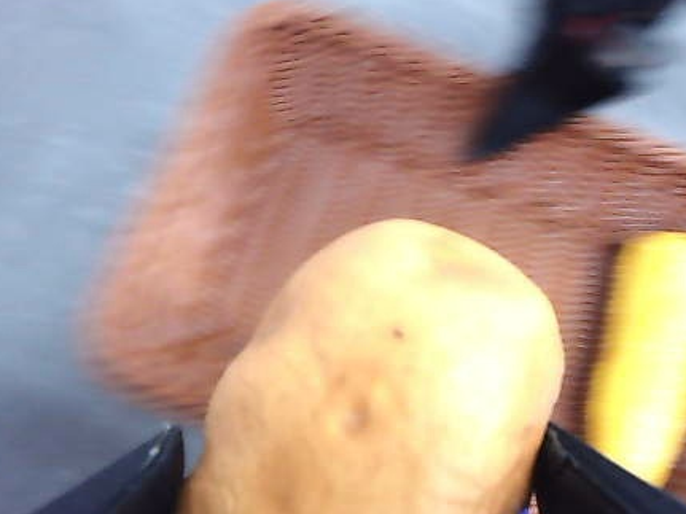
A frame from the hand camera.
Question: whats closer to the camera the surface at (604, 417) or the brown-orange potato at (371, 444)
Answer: brown-orange potato at (371, 444)

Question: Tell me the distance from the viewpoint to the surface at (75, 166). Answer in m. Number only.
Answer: 0.576

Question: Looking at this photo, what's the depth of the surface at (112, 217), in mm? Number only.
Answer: 540

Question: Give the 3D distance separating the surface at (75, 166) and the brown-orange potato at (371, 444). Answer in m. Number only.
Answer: 0.530

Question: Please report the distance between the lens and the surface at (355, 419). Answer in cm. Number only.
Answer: 10.2

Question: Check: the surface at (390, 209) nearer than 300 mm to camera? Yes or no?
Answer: No

